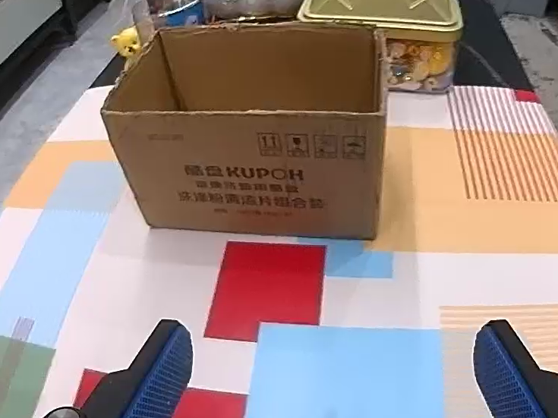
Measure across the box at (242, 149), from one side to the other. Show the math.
Actual span ~ 20.4 cm
Edges: (238, 232), (248, 26)
Span in pixels = sqrt((248 - 238)**2 + (232 - 26)**2) = 206 px
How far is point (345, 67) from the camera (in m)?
0.461
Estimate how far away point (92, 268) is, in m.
0.422
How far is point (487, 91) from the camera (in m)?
0.610
